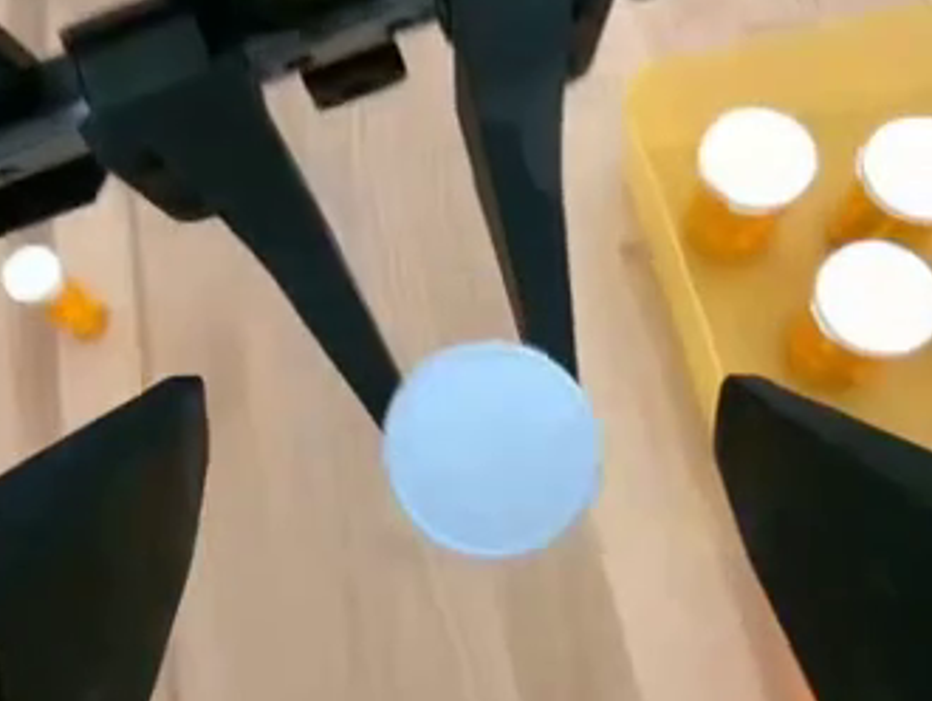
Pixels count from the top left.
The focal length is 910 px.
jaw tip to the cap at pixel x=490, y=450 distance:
0.6 centimetres.
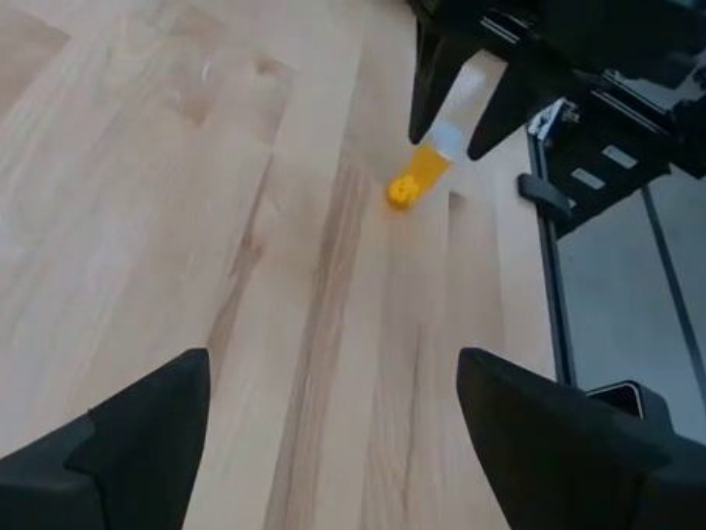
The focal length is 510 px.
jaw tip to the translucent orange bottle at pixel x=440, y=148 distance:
24.3 centimetres.
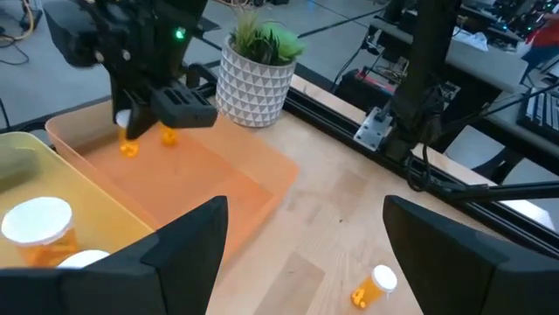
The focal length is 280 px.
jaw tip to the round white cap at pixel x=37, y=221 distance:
24.6 centimetres.
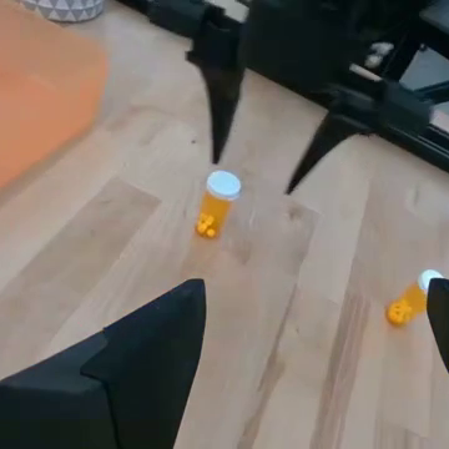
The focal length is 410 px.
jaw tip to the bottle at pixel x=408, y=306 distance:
27.3 centimetres.
